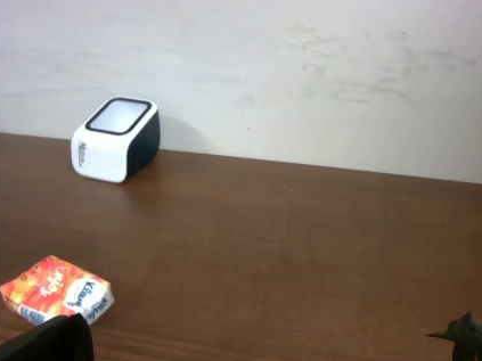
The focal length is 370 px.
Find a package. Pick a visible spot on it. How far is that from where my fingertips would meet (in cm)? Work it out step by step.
Where the fingertips would meet: pixel (261, 339), depth ≈ 9.5 cm
Package: pixel (56, 289), depth ≈ 29.8 cm
Ahead = object depth - fingertip depth = 29.8 - 9.5 = 20.3 cm
Right of the fingertips ≈ -16.7 cm
Down from the fingertips ≈ 3.5 cm
Straight-line distance = sqrt(ahead^2 + right^2 + down^2) = sqrt(20.3^2 + (-16.7)^2 + 3.5^2) = 26.5 cm
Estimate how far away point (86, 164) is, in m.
0.518
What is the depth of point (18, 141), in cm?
62.8
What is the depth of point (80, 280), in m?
0.305
